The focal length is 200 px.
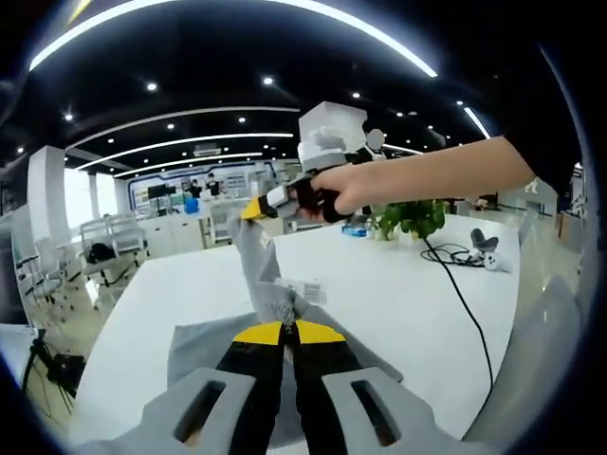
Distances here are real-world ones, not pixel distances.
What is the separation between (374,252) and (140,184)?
6781mm

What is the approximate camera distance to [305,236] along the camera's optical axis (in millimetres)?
1159

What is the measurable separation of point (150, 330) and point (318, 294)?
47.3cm

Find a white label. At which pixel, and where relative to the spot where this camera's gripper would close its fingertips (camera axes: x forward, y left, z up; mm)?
[305, 289], offset (446, -28, -120)

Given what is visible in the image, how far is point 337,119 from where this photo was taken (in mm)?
3329

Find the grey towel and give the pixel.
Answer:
(270, 284)

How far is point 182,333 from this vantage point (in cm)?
37.4

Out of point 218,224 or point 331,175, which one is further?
point 218,224

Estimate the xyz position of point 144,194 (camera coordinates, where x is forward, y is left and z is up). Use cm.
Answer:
(492.1, 478.4, 113.5)

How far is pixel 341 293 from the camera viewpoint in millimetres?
537

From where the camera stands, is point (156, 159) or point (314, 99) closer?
point (314, 99)

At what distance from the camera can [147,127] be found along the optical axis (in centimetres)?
310.0

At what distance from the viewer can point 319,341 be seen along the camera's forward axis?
8.6 centimetres

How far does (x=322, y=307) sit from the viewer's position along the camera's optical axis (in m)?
0.479

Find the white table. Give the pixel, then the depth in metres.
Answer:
(398, 294), 0.489 metres

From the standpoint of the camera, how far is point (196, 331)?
388 mm

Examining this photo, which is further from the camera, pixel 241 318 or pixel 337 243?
pixel 337 243

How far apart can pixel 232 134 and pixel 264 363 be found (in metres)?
5.665

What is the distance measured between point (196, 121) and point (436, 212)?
15.908 feet

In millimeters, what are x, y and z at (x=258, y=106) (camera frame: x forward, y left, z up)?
(3482, 785, 2526)
